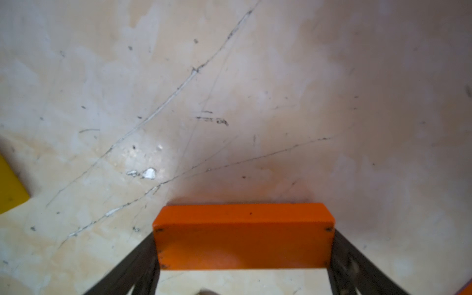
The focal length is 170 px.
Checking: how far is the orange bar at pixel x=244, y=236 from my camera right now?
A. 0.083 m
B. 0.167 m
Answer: A
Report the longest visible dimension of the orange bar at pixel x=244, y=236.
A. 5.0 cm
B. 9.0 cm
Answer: B
